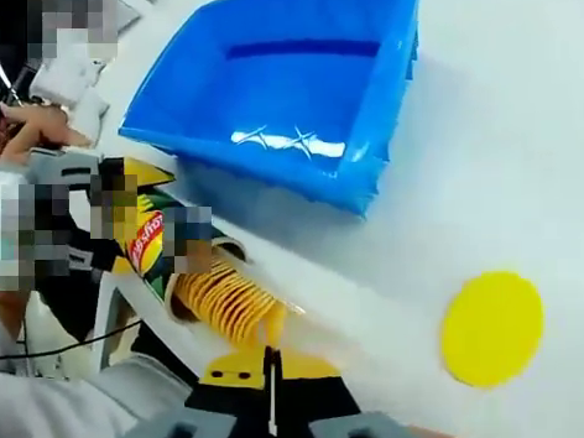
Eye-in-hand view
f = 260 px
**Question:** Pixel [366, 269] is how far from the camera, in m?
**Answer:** Approx. 0.149 m.

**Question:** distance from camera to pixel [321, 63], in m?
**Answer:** Approx. 0.197 m.

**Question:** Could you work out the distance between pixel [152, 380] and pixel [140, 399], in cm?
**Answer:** Approx. 3.8 cm.

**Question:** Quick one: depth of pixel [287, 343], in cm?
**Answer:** Approx. 15.7 cm.

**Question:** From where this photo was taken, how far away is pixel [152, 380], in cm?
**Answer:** Approx. 23.9 cm.

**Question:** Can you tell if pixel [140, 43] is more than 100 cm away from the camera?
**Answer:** No.

